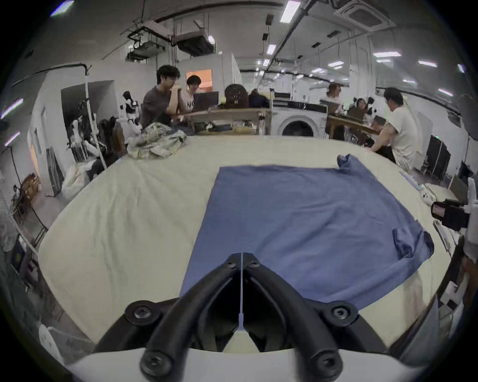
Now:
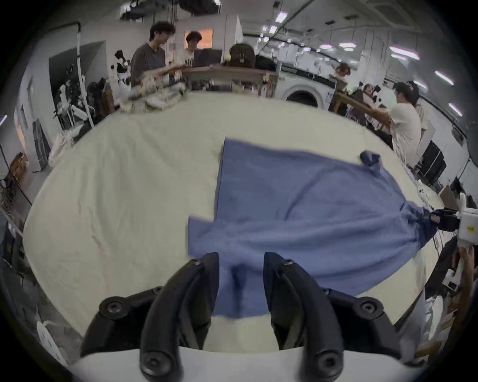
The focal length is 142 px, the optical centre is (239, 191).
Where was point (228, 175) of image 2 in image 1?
[212, 221]
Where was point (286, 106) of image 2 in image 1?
[278, 141]
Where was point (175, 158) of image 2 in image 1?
[172, 206]
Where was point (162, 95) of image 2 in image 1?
[164, 143]
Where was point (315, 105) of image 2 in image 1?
[311, 133]
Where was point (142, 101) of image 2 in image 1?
[147, 148]
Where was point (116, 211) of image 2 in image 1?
[124, 248]
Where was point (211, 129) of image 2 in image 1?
[203, 178]
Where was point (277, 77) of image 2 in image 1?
[271, 113]
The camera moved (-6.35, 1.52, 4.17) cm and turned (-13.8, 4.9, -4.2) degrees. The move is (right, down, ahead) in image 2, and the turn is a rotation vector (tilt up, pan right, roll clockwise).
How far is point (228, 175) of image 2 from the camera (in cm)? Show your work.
In image 1: (212, 221)
Lens distortion: small
Corrected for the turn = (212, 221) rotated by (13.8, -4.9, 4.2) degrees = (199, 184)
Disparity in x = 199 − 228 = -29 px
Pixels from centre = 199 − 239 = -40 px
Depth = (focal length × move right − pixels from centre × move ahead) / disparity = (142 × (-6.35) − (-40) × 4.17) / (-29) = (-901.7 − (-166.8)) / (-29) = -734.9 / (-29) = 25.3 cm
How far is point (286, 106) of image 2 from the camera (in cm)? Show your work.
In image 1: (278, 141)
Lens distortion: too large to triangulate
Depth ≈ 66.5 cm
